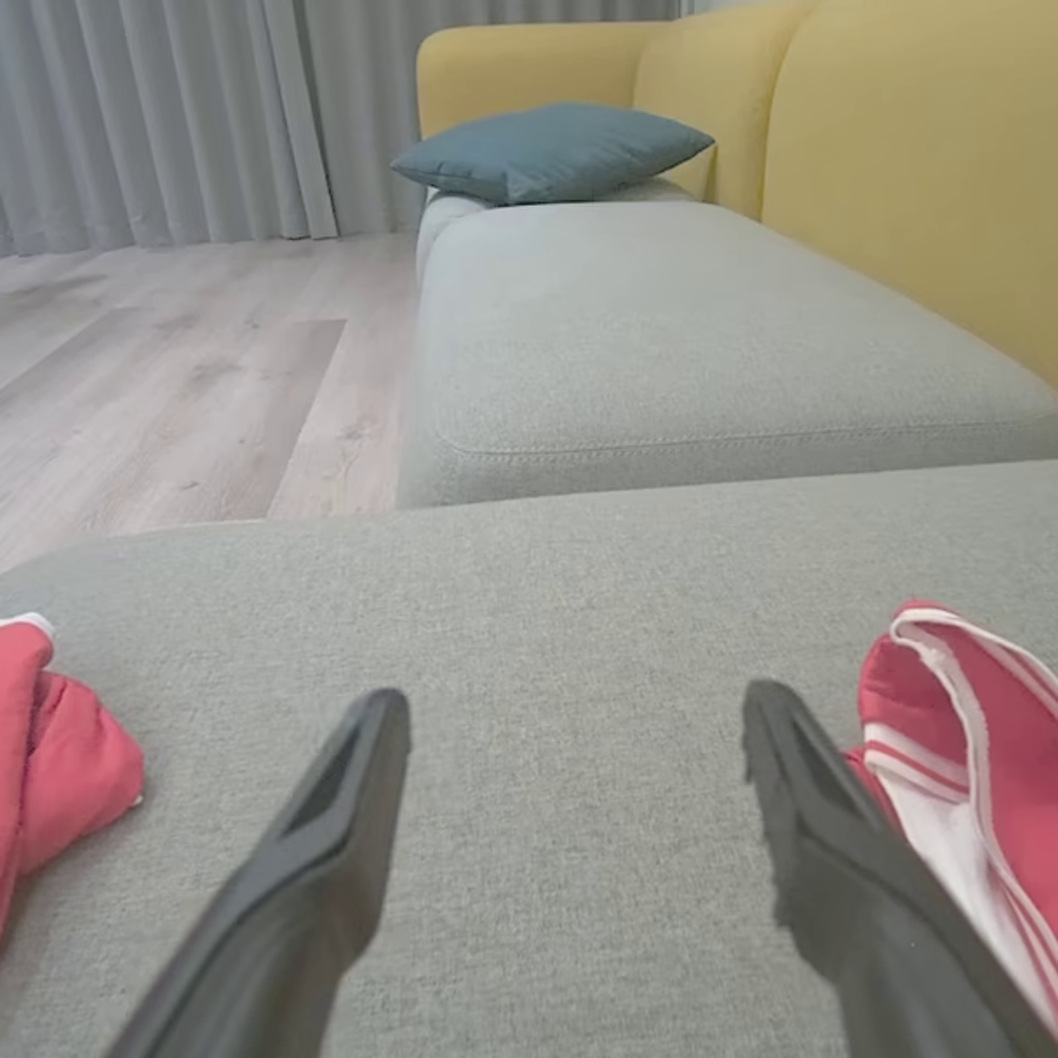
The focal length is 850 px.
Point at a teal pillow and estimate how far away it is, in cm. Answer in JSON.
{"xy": [550, 154], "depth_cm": 155.6}
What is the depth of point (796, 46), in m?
1.363
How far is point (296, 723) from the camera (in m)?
0.305
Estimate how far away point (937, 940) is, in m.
0.069
